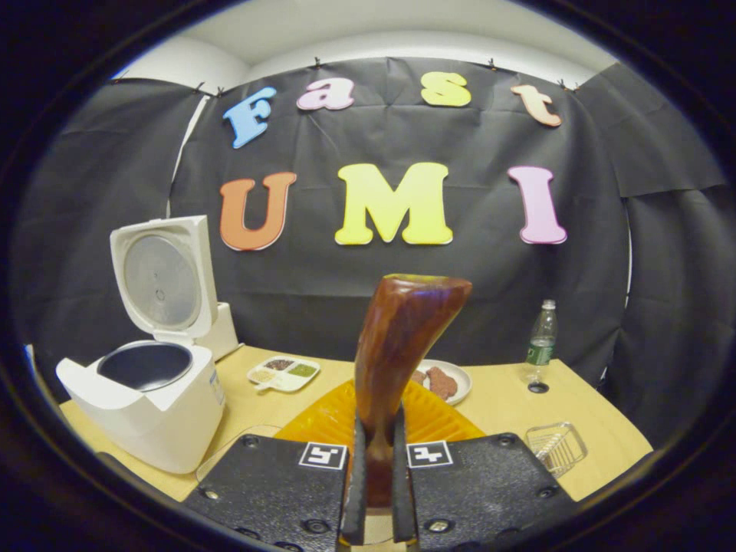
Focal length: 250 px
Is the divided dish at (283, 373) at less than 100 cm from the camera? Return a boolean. True
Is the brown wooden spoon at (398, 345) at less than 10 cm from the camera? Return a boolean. True
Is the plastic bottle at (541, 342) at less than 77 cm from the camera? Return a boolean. True
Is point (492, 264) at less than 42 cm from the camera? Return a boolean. False
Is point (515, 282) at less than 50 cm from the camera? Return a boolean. False
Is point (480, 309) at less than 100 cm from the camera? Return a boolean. True
